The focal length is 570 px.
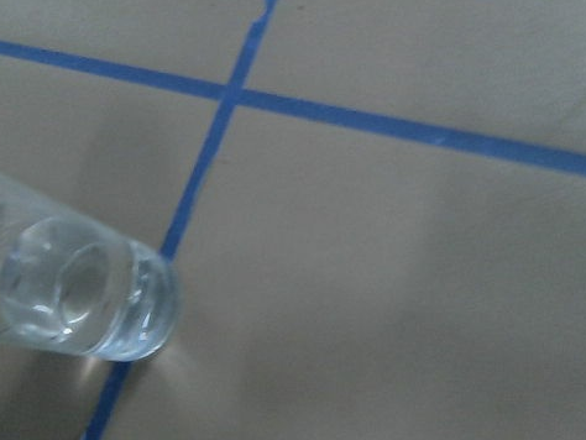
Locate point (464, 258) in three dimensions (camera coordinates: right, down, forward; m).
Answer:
(0.074, 0.017, 0.253)

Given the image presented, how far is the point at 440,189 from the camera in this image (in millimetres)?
265

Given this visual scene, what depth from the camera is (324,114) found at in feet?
0.960

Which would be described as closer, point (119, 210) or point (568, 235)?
point (568, 235)

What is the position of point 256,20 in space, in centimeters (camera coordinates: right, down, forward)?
(-2.0, -11.1, 32.2)

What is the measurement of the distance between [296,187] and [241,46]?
9.2 cm

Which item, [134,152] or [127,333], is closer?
[127,333]

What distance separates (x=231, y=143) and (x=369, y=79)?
0.077m

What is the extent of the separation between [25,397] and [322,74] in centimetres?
23.1

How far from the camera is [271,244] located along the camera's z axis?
0.918 feet

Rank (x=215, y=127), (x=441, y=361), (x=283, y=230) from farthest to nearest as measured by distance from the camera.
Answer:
(x=215, y=127)
(x=283, y=230)
(x=441, y=361)

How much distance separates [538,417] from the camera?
0.227m

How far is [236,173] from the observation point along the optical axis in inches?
11.68

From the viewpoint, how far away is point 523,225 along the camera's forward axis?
0.823 feet

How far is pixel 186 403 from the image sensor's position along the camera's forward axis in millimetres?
267

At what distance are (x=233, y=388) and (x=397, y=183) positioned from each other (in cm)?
12.3

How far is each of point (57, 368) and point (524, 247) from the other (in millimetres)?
236

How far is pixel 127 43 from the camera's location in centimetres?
34.4

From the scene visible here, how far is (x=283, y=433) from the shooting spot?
0.824 ft

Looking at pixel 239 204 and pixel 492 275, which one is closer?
pixel 492 275

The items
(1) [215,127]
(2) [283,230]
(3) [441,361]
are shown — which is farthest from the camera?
(1) [215,127]

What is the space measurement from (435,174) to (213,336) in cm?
13.0

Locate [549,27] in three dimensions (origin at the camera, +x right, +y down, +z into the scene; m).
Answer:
(0.118, -0.088, 0.274)
